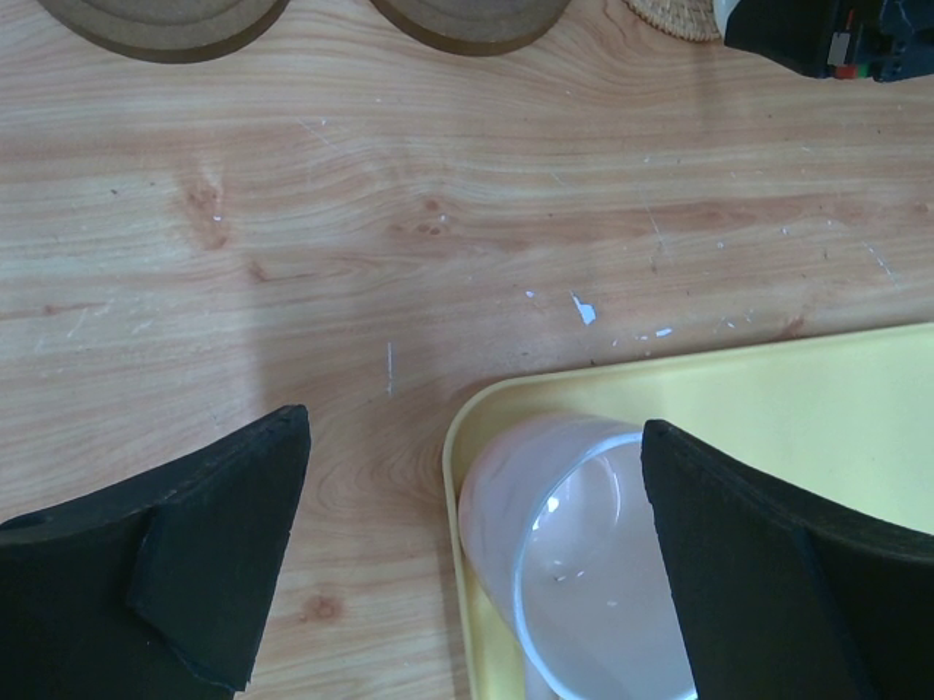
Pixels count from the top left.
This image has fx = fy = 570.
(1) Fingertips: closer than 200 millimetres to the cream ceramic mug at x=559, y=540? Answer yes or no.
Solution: Yes
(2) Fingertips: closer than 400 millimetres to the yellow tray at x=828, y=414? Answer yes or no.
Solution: Yes
